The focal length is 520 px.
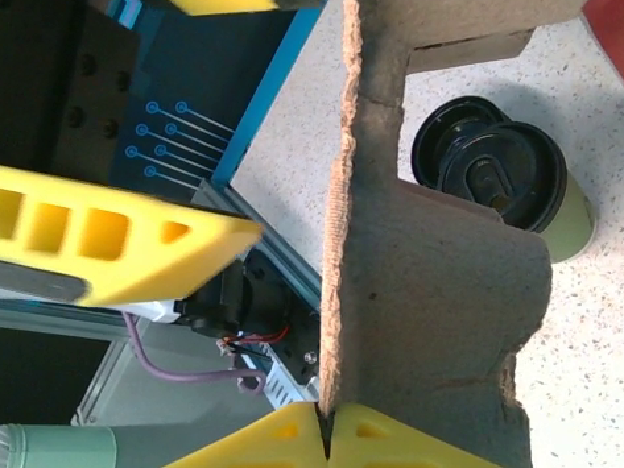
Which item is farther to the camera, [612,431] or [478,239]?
[612,431]

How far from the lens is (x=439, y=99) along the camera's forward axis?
1.755 feet

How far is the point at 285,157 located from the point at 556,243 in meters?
0.423

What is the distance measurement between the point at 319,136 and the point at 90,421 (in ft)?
2.180

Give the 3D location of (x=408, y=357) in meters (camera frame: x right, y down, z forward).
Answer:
(0.020, 0.026, 0.107)

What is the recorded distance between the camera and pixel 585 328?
37.7 cm

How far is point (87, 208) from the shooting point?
109 millimetres

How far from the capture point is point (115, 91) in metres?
0.167

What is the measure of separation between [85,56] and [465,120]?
35.9cm

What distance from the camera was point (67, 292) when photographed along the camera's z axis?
0.110 meters

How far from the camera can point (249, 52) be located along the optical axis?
0.793 m

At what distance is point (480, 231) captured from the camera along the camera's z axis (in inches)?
4.52

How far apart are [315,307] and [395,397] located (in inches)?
18.73

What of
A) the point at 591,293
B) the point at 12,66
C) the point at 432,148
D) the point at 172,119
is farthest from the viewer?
the point at 172,119

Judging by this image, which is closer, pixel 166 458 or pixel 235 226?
pixel 235 226

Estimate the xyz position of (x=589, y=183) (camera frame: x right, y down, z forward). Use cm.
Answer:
(21.9, -4.0, 40.2)

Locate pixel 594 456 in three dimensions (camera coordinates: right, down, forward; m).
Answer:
(0.196, 0.155, 0.350)

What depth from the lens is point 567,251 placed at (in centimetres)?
37.4

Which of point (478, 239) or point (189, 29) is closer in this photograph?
point (478, 239)

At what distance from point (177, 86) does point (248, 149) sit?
5.41 inches

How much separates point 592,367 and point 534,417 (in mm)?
58

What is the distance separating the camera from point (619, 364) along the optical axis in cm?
35.5

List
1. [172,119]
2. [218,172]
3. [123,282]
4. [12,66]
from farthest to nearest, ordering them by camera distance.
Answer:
[218,172]
[172,119]
[12,66]
[123,282]
